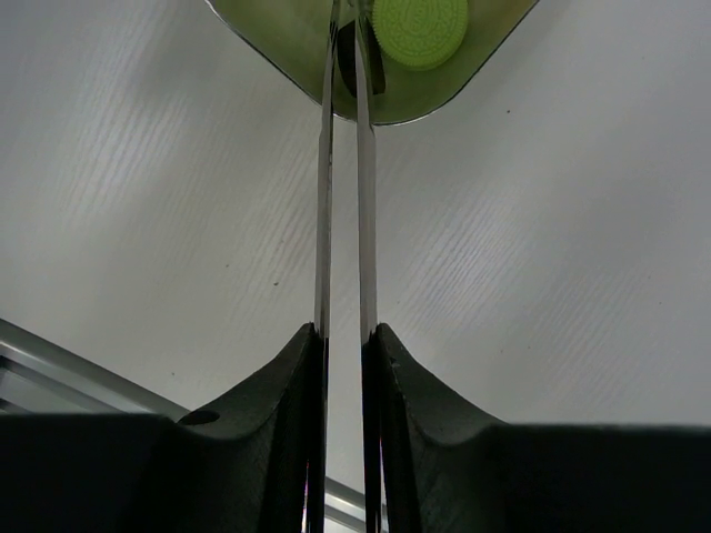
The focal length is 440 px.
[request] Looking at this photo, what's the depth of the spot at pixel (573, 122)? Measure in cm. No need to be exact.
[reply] 23cm
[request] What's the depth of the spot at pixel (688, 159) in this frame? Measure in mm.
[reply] 231mm
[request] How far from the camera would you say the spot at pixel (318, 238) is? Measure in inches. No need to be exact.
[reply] 10in
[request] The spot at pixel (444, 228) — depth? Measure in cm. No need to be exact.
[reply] 24cm
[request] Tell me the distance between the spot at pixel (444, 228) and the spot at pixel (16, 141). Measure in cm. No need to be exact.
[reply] 23cm
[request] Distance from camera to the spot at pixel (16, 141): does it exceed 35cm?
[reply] no
